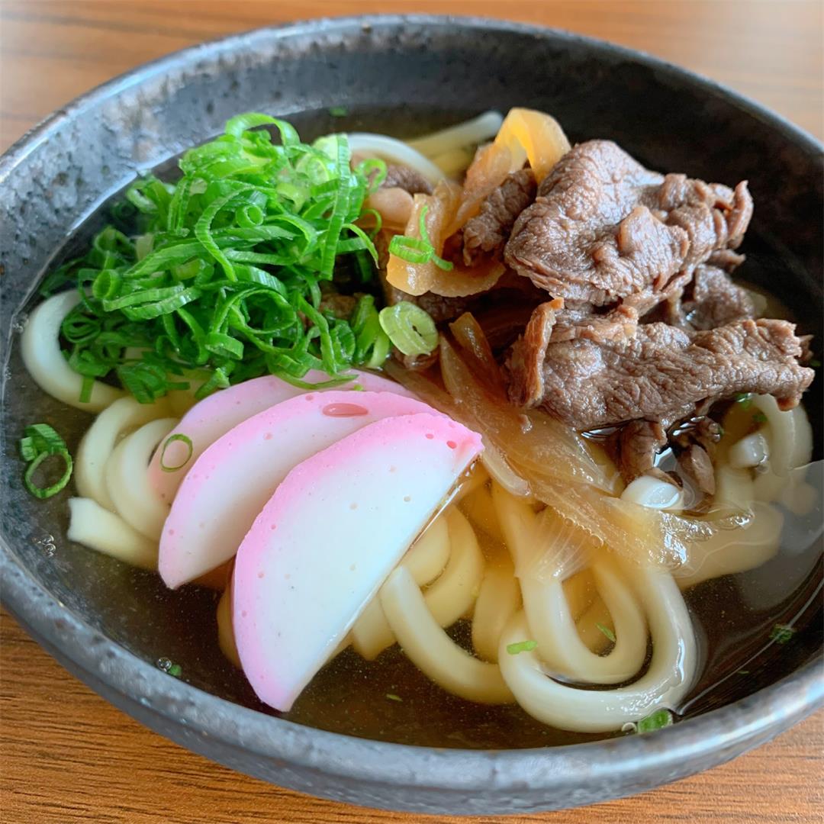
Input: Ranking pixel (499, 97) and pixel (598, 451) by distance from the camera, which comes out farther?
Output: pixel (499, 97)
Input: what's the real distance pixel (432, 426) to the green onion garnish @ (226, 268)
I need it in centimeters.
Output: approx. 4.9 centimeters
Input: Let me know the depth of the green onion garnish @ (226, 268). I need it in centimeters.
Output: approx. 21.4 centimeters
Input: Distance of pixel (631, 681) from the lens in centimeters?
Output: approx. 19.7 centimeters
